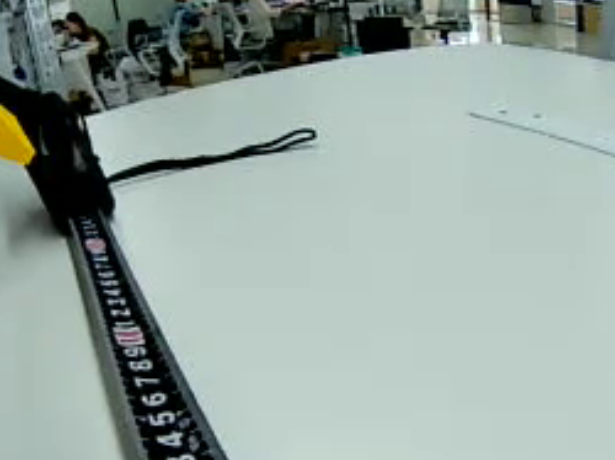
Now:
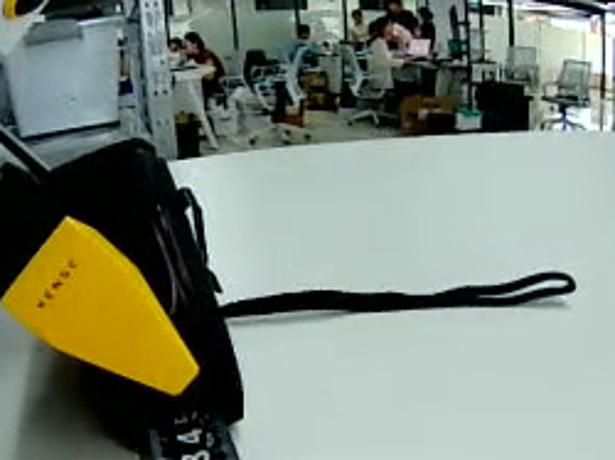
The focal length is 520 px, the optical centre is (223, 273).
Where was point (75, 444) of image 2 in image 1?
[36, 244]
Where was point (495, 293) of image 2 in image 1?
[265, 150]
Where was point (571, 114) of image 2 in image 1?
[454, 38]
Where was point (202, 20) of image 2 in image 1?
out of view
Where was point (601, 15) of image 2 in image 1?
out of view
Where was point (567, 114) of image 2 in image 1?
[449, 39]
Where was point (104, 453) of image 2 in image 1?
[51, 242]
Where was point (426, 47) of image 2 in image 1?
out of view
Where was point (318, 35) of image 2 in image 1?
out of view
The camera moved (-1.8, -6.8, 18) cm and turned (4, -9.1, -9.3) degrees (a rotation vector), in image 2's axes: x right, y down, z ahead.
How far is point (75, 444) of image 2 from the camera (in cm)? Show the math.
In image 1: (36, 244)
Lens distortion: too large to triangulate
Estimated depth ≈ 16.2 cm
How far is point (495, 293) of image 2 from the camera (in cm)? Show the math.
In image 1: (265, 150)
Lens distortion: too large to triangulate
Estimated depth ≈ 22.3 cm
